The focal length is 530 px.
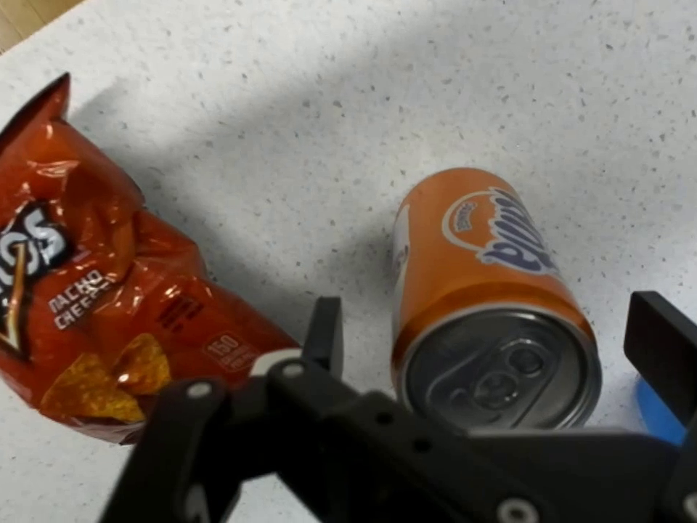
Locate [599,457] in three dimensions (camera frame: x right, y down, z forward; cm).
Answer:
(4.3, 3.4, 8.9)

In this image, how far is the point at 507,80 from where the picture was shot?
0.661 feet

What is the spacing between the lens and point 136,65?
0.206 metres

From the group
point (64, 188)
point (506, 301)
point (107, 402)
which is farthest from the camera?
point (107, 402)

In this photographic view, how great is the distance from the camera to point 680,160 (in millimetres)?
213

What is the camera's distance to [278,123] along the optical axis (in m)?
0.214

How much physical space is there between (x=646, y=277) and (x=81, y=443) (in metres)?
0.308

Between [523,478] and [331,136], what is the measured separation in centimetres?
16.0

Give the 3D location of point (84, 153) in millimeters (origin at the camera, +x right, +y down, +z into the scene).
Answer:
(-87, -36, 182)

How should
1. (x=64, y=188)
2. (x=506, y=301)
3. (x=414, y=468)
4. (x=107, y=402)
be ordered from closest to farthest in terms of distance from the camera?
(x=414, y=468) → (x=506, y=301) → (x=64, y=188) → (x=107, y=402)

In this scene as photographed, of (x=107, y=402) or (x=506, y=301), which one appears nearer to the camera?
(x=506, y=301)

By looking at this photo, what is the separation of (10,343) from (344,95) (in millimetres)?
152

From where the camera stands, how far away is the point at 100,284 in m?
0.188

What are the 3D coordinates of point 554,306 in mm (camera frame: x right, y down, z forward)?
(51, 11, 130)

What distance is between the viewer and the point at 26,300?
19.2cm

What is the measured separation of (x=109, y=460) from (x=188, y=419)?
24.7 cm

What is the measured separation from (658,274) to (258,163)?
190 mm

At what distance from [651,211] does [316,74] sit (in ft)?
0.508

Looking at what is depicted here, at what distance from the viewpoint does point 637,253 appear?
9.33 inches

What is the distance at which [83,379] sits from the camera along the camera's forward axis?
206 millimetres

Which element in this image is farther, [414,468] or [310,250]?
[310,250]

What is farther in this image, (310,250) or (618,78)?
(310,250)

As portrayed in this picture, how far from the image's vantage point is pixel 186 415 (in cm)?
10.2
